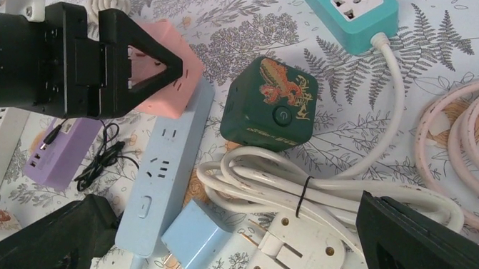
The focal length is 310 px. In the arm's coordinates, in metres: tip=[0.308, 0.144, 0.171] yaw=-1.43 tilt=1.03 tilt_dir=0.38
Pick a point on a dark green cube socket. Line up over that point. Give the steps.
Dark green cube socket: pixel (272, 98)
Spot straight below the gripper: (314, 258)
Gap right in the picture ~ -0.006 m
Gap up in the picture ~ 0.100 m
Picture right, in the arm's axes = (cos(yaw), sin(yaw)) = (cos(-1.43), sin(-1.43)) = (0.140, -0.990)
Picture up, in the arm's axes = (-sin(yaw), cos(yaw)) = (0.990, 0.140)
Move = gap right * picture right + gap up * picture up = -0.006 * (0.140, -0.990) + 0.100 * (0.990, 0.140) = (0.098, 0.020) m
Goal = tip + move = (0.308, 0.144) + (0.098, 0.020) = (0.406, 0.164) m
Length of the move = sqrt(0.098**2 + 0.020**2) = 0.100 m
Lined up already (within 0.02 m)? 0.100 >= 0.02, so no
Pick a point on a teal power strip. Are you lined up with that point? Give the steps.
Teal power strip: pixel (356, 8)
Spot straight below the gripper: (314, 258)
Gap right in the picture ~ 0.068 m
Gap up in the picture ~ 0.194 m
Picture right, in the arm's axes = (cos(yaw), sin(yaw)) = (cos(-1.43), sin(-1.43)) = (0.140, -0.990)
Picture up, in the arm's axes = (-sin(yaw), cos(yaw)) = (0.990, 0.140)
Move = gap right * picture right + gap up * picture up = 0.068 * (0.140, -0.990) + 0.194 * (0.990, 0.140) = (0.202, -0.040) m
Goal = tip + move = (0.308, 0.144) + (0.202, -0.040) = (0.510, 0.104) m
Length of the move = sqrt(0.202**2 + (-0.040)**2) = 0.206 m
Lined up (within 0.02 m)? 0.206 >= 0.02, so no
